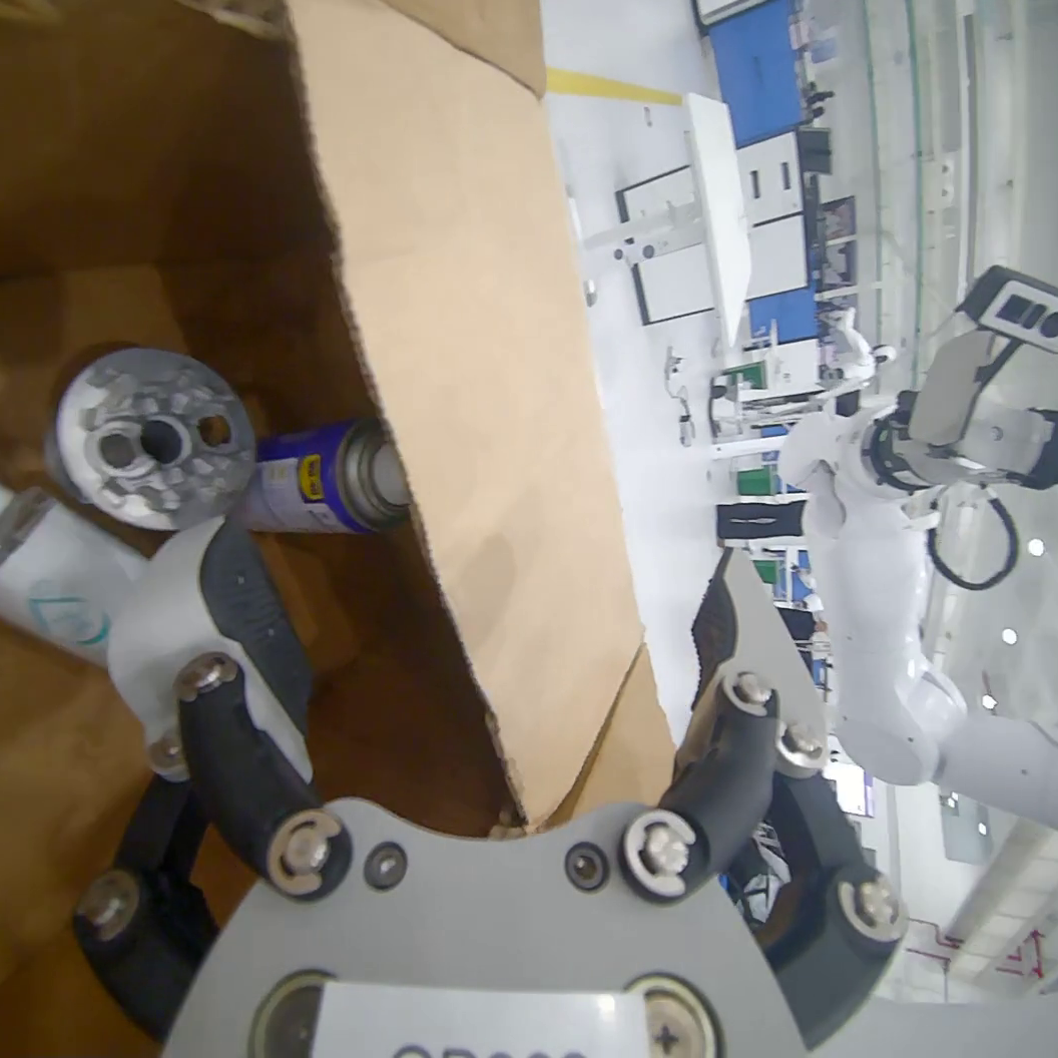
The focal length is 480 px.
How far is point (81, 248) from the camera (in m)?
0.161
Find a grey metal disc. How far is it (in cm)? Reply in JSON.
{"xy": [152, 451], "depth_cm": 16.8}
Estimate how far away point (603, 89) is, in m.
2.398
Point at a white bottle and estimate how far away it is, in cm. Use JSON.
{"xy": [8, 557], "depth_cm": 13.6}
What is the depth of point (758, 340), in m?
4.964
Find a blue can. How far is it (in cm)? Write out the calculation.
Location: (328, 489)
Opposite edges: (310, 430), (332, 533)
Span in the image = sqrt((332 - 310)**2 + (533 - 430)**2) = 105 px
Physical span ~ 4.2 cm
Distance = focal length * physical span / span in the image = 480 * 4.2 / 105 = 19.2 cm
